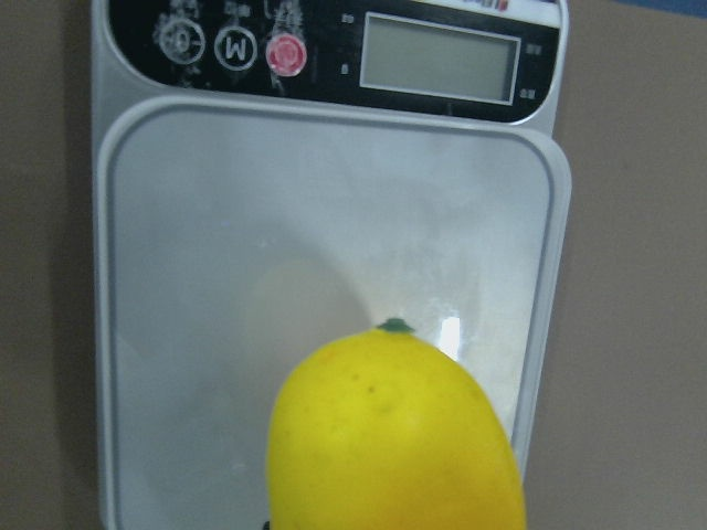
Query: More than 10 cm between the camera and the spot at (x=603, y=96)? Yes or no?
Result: yes
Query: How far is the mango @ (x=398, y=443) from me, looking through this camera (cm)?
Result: about 11.9 cm
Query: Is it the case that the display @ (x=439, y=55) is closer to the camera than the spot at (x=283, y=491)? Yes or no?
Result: no
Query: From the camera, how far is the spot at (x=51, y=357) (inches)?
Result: about 6.1 in
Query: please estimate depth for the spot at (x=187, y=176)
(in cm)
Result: about 14.5 cm
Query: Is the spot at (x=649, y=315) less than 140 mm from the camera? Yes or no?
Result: no
